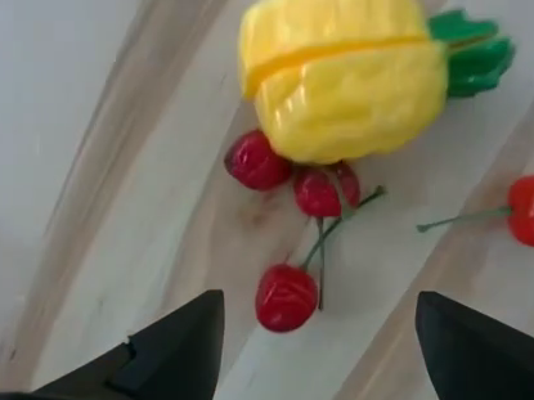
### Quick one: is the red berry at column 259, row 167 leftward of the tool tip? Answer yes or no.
Yes

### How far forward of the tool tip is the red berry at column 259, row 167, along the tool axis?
Approximately 0.035 meters

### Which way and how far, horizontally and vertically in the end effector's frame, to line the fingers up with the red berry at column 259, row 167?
0.018 meters to the left, 0.030 meters up

